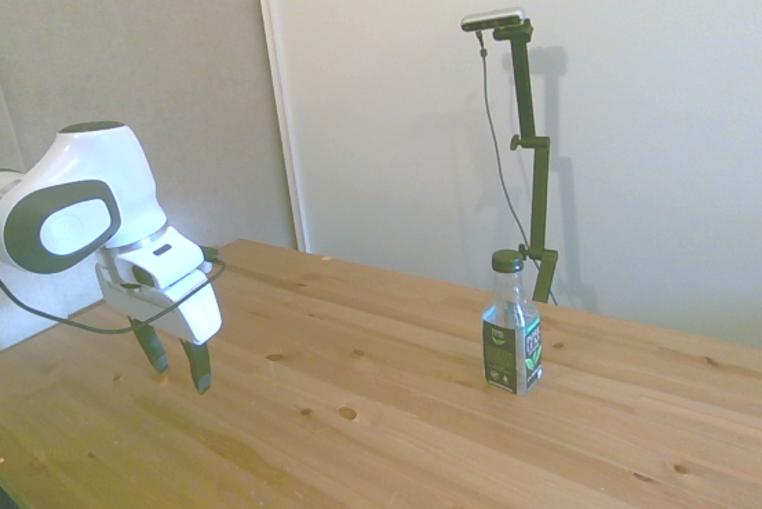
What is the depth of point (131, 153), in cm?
58.1
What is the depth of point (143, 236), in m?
0.60
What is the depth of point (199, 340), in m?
0.60
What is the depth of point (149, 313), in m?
0.65
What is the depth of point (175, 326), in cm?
61.8
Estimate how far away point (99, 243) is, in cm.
54.4
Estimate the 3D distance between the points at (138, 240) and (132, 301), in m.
0.11
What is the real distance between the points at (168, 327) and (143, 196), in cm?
15.8
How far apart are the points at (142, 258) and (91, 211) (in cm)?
8.4
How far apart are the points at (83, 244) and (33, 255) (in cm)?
4.4
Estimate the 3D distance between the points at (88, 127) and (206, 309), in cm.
23.0
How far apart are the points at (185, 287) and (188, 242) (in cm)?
5.5
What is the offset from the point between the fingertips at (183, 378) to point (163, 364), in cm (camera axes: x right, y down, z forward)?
-3.3, -1.1, 2.1
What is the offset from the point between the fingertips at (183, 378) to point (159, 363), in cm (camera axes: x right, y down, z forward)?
-3.7, -1.4, 1.6
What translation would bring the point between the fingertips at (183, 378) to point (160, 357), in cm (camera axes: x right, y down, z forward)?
-3.5, -2.1, 1.7
